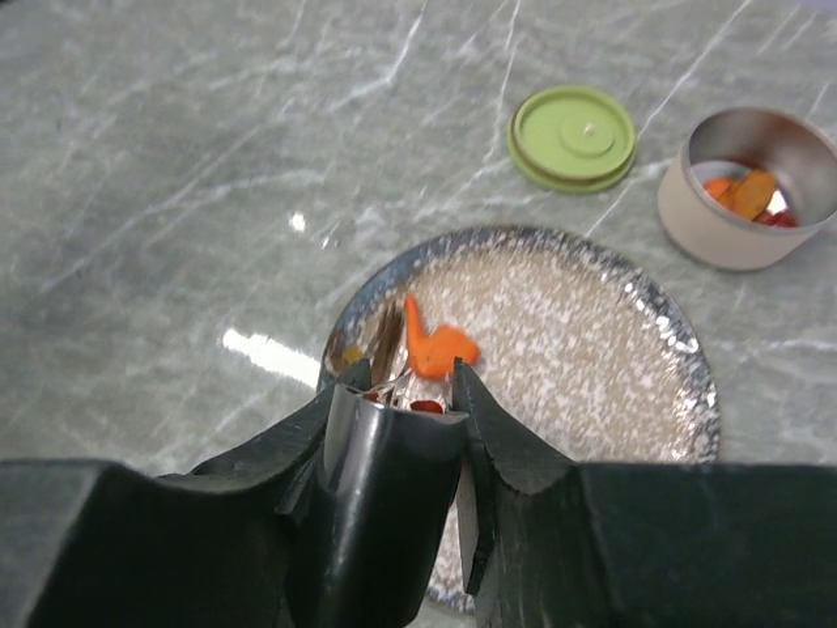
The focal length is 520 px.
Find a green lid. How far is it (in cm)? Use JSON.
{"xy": [570, 134], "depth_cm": 45.2}
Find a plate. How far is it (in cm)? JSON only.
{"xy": [594, 359], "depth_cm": 37.3}
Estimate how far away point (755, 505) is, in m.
0.032
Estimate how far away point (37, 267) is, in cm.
42.8
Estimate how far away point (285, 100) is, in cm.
49.6
